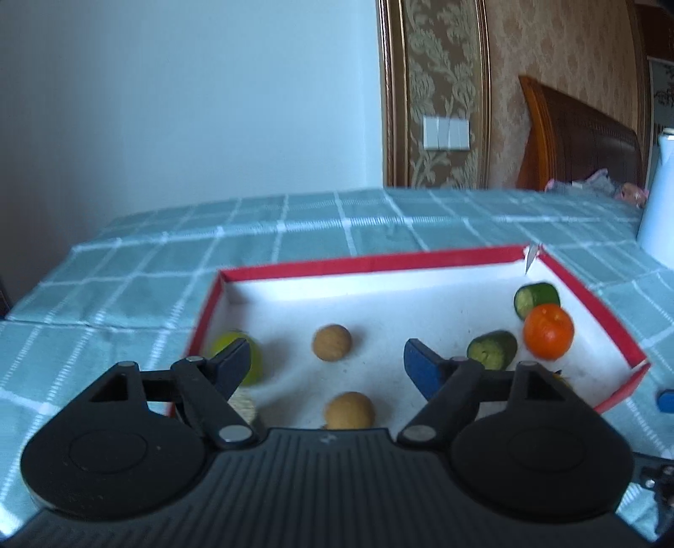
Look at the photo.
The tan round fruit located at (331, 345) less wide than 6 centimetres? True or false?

true

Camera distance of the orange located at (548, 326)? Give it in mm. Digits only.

180

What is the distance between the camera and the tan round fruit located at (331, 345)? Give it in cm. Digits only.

19.8

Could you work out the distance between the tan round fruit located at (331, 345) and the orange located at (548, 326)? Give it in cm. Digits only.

15.6

